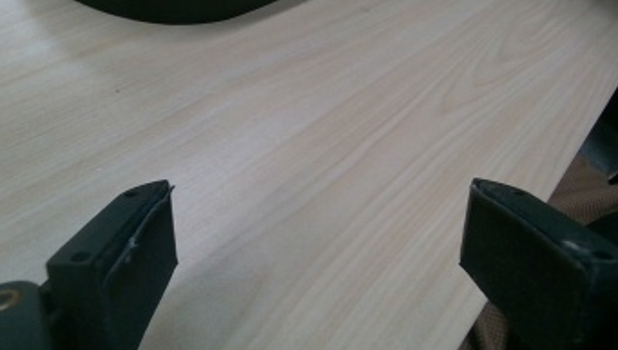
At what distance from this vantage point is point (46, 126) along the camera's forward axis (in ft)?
0.464

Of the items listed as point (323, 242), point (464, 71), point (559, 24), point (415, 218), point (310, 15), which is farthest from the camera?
point (559, 24)

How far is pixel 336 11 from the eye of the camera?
0.237m

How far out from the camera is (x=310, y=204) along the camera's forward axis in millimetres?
165

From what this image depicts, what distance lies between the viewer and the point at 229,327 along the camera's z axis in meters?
0.130

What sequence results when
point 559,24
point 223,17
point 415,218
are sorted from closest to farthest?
point 415,218 < point 223,17 < point 559,24

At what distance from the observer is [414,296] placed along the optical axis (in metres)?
0.160

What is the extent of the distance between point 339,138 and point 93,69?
113 millimetres

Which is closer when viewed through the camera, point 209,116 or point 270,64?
point 209,116

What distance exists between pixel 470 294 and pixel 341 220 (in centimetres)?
6.2

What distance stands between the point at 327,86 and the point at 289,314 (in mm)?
116

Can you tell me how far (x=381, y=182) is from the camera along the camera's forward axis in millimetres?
183

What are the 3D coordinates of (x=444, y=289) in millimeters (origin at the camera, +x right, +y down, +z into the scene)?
(56, 47, 166)

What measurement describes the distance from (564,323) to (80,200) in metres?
0.140

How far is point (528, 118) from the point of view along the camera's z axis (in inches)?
9.74

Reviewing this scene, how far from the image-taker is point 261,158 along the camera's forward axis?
168mm

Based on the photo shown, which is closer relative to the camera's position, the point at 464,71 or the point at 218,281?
the point at 218,281

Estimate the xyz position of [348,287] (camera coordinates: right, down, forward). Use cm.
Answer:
(1.5, 4.3, 15.2)

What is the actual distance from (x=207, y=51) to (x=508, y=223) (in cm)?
15.4

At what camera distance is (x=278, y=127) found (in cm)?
17.9

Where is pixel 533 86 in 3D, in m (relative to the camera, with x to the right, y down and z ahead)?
(0.147, -0.058, 0.268)

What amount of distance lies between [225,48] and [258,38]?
0.020 m
